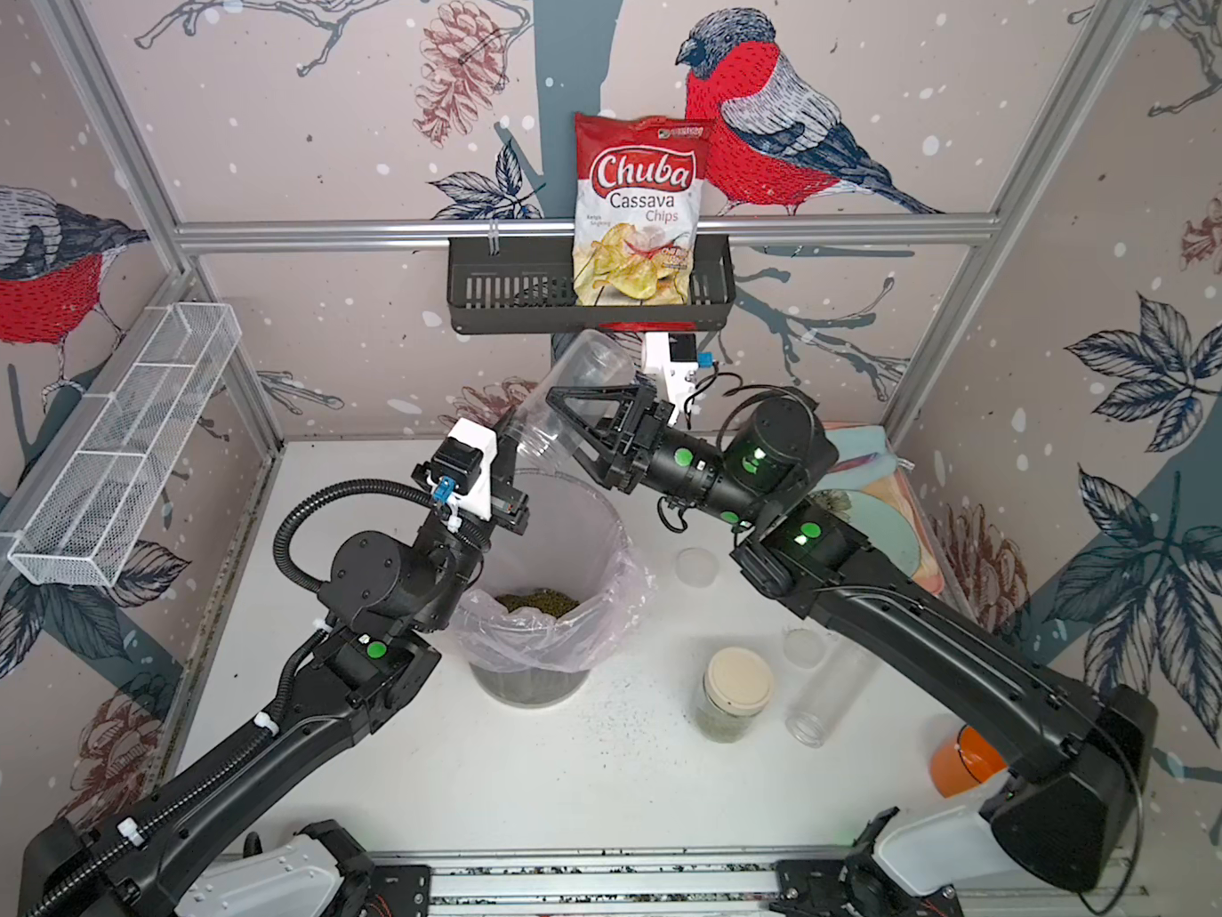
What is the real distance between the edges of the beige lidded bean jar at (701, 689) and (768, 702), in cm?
7.9
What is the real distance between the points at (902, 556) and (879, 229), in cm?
50.2
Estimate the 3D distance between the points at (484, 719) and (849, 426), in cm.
86.0
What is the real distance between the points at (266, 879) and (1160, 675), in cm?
96.4
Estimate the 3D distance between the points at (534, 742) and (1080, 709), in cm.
61.0
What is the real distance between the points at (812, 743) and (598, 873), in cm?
32.6
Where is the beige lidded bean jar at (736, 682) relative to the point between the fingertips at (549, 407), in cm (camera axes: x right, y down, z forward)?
22.4, 30.3, 18.9
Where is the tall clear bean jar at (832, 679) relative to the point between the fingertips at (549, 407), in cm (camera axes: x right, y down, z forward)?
40.3, 34.2, 33.7
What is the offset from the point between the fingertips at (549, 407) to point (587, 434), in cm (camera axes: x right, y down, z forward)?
3.1, 2.9, -5.3
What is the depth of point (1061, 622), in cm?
87.6
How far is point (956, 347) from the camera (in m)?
1.09
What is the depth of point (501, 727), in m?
0.89
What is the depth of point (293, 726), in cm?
47.4
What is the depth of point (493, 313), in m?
0.96
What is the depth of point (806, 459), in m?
0.47
